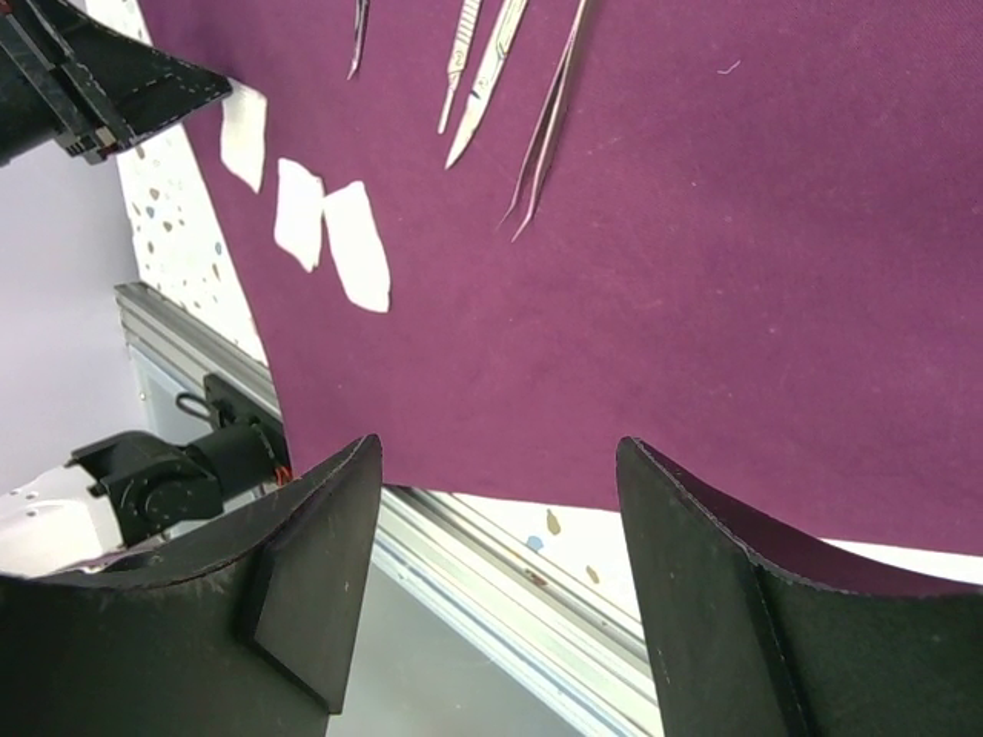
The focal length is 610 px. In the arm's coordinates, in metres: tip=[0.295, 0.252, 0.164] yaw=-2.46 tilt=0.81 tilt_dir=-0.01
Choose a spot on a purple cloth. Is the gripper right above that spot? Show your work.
Purple cloth: pixel (739, 287)
Where the gripper would land: (721, 315)
Gap right in the picture ≈ 0.006 m
Gap up in the picture ≈ 0.013 m
Picture right, in the arm's axes = (cos(yaw), sin(yaw)) = (cos(-2.46), sin(-2.46)) = (-0.777, -0.630)
Picture up, in the arm's axes = (-sin(yaw), cos(yaw)) = (0.630, -0.777)
Move = gap right × picture right + gap up × picture up = 0.006 × (-0.777, -0.630) + 0.013 × (0.630, -0.777) = (0.004, -0.014) m
Target = tip + move = (0.295, 0.252) + (0.004, -0.014) = (0.299, 0.238) m
Distance to move = √(0.004² + (-0.014)²) = 0.015 m
Lined up (within 0.02 m)? 0.015 < 0.02, so yes
